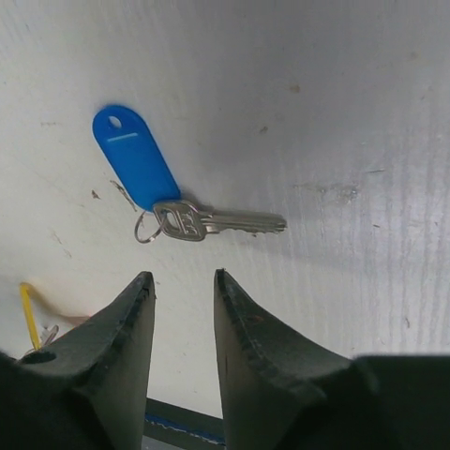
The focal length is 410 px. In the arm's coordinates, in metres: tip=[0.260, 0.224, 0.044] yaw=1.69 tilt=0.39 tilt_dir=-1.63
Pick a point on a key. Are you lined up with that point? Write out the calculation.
Key: pixel (187, 222)
Spot straight below the gripper: (208, 227)
Error right in the picture ≈ -0.009 m
Error up in the picture ≈ 0.000 m
Picture right, in the arm's axes = (cos(yaw), sin(yaw)) = (cos(1.69), sin(1.69)) = (-0.119, 0.993)
Picture up, in the arm's axes = (-sin(yaw), cos(yaw)) = (-0.993, -0.119)
Move = error right × picture right + error up × picture up = -0.009 × (-0.119, 0.993) + 0.000 × (-0.993, -0.119) = (0.001, -0.009) m
Target = tip + move = (0.260, 0.224) + (0.001, -0.009) = (0.261, 0.215) m
Distance to move = √(0.001² + (-0.009)²) = 0.009 m
Lined up (within 0.02 m)? 0.009 < 0.02, so yes
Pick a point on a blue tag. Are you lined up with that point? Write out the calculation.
Blue tag: pixel (121, 131)
Spot straight below the gripper: (208, 227)
Error right in the picture ≈ -0.035 m
Error up in the picture ≈ 0.039 m
Picture right, in the arm's axes = (cos(yaw), sin(yaw)) = (cos(1.69), sin(1.69)) = (-0.119, 0.993)
Picture up, in the arm's axes = (-sin(yaw), cos(yaw)) = (-0.993, -0.119)
Move = error right × picture right + error up × picture up = -0.035 × (-0.119, 0.993) + 0.039 × (-0.993, -0.119) = (-0.035, -0.039) m
Target = tip + move = (0.260, 0.224) + (-0.035, -0.039) = (0.225, 0.185) m
Distance to move = √((-0.035)² + (-0.039)²) = 0.052 m
Lined up (within 0.02 m)? 0.052 ≥ 0.02, so no
